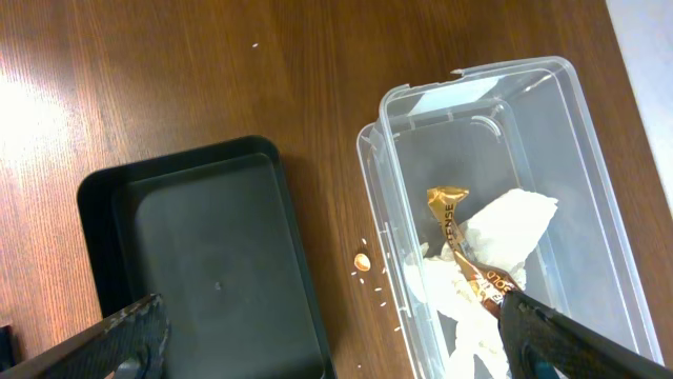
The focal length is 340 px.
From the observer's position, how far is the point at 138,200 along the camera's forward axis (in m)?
0.348

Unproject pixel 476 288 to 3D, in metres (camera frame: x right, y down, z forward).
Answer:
(0.140, 0.099, 0.343)

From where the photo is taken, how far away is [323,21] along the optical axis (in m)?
0.395

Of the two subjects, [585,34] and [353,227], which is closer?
[353,227]

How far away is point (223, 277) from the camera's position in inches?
13.83

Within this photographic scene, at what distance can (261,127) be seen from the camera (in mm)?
373

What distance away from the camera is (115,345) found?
0.239 ft

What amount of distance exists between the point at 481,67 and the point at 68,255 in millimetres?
432

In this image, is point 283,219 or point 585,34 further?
point 585,34

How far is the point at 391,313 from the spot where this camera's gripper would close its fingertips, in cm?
29.9

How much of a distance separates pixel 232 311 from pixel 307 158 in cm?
17.7

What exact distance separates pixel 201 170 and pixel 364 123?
184 millimetres

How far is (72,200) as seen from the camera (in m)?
0.342

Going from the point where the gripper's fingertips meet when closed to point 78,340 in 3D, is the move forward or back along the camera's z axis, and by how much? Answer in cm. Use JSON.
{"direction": "back", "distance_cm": 2.9}

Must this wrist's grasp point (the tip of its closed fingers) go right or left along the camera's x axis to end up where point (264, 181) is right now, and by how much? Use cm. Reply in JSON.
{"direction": "left", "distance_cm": 7.7}

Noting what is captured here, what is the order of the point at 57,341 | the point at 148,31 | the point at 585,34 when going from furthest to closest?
the point at 585,34, the point at 148,31, the point at 57,341

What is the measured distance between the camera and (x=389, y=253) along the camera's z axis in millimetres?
375

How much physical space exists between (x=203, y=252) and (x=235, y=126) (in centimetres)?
13.6

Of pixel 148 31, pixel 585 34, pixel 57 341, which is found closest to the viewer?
pixel 57 341

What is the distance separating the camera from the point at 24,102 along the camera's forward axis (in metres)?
0.345

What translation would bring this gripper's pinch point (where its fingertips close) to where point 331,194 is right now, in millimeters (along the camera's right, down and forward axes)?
(-6, -30, 281)

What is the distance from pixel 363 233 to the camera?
37.6cm

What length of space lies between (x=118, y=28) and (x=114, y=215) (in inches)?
7.90

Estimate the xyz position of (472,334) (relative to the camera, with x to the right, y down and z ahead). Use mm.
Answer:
(140, 148, 351)

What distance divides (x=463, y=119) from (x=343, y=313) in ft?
0.852

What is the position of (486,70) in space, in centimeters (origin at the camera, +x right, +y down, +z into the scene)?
(13.2, -10.7, 30.1)
